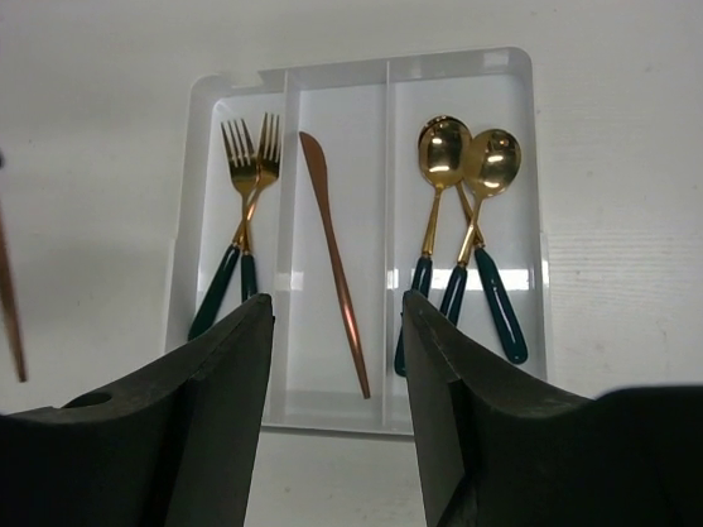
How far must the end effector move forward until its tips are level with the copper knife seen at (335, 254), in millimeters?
152 millimeters
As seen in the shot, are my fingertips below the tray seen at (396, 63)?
yes
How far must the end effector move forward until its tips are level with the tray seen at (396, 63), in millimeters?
264 millimeters
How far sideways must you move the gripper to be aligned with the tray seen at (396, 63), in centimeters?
4 centimeters to the right
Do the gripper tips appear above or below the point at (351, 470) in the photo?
above
